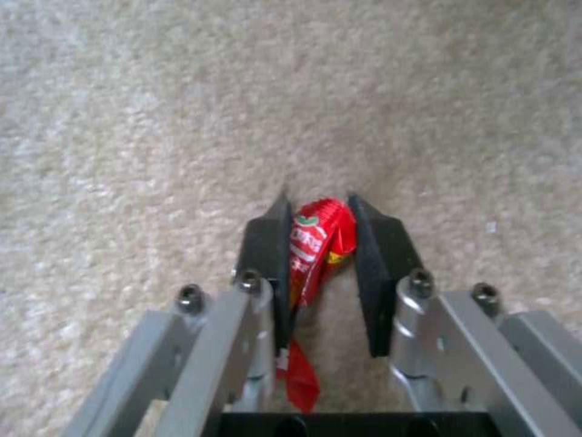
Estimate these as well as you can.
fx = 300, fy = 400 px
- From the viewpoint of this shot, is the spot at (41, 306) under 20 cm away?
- yes
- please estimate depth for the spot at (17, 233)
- The camera is 13.4 cm from the spot at (17, 233).
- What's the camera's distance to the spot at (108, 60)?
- I'd estimate 14.3 cm.
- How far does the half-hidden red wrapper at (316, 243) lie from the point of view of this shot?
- Roughly 10.8 cm from the viewpoint.
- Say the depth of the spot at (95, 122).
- It's 13.9 cm away.
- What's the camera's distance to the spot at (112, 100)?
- That's 14.0 cm.
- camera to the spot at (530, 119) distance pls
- Looks like 12.7 cm.
